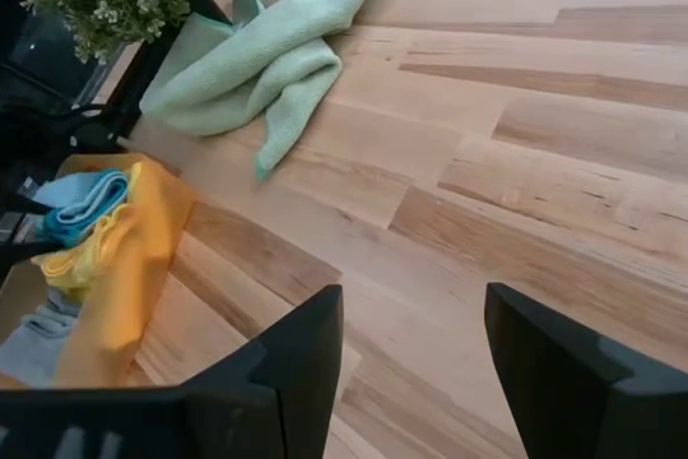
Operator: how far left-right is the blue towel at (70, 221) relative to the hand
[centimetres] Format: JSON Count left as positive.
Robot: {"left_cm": 32}
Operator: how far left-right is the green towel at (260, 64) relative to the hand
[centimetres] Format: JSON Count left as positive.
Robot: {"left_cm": 13}
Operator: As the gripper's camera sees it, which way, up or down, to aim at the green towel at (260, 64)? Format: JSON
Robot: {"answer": "up"}
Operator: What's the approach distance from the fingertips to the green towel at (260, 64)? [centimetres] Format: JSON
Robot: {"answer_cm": 36}
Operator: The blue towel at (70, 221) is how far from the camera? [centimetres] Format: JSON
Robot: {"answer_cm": 41}
